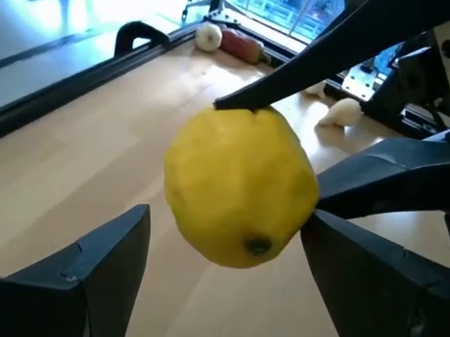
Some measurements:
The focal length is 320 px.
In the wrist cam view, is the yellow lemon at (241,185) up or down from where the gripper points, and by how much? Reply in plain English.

Moving 2.0cm up aligns it.

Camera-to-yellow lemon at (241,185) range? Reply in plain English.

Roughly 8.8cm.

